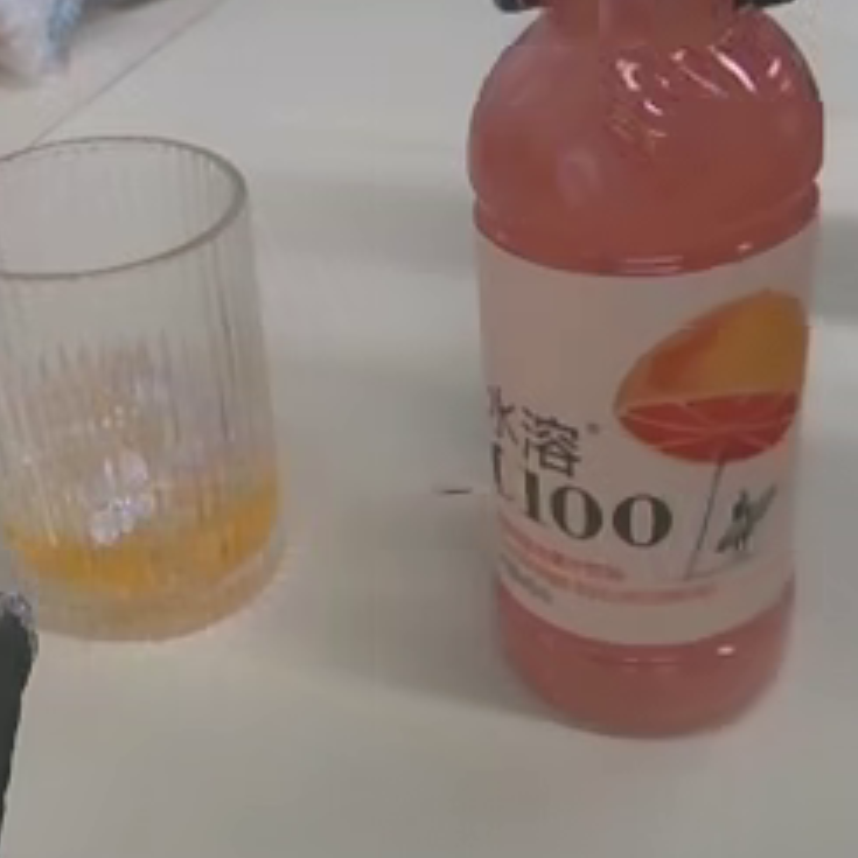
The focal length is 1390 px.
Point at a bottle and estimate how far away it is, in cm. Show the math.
Pixel: (649, 127)
Opposite edges: (478, 194), (817, 194)
Apparent size = 817 − 478 = 339 px
Actual size ≈ 5.6 cm
Distance from the camera = focal length × actual size / apparent size = 1390 × 5.6 / 339 = 23.0 cm
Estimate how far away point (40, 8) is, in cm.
57.3
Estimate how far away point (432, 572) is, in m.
0.329
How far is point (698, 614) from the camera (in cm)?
26.7
